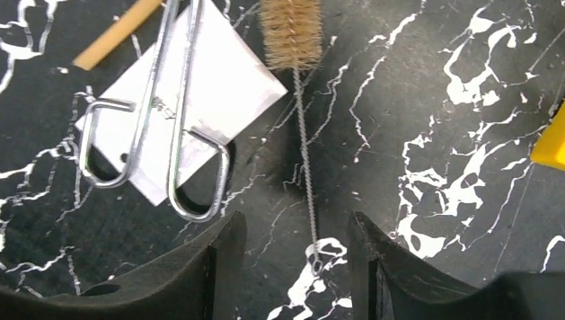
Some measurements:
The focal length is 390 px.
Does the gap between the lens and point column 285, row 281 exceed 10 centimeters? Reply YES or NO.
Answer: YES
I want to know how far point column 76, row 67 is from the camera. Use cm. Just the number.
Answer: 20.4
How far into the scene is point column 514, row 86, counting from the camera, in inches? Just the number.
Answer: 6.9
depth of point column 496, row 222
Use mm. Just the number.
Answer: 193
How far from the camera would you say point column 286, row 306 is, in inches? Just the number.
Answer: 8.8
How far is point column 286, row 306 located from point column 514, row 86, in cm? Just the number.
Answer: 16.8
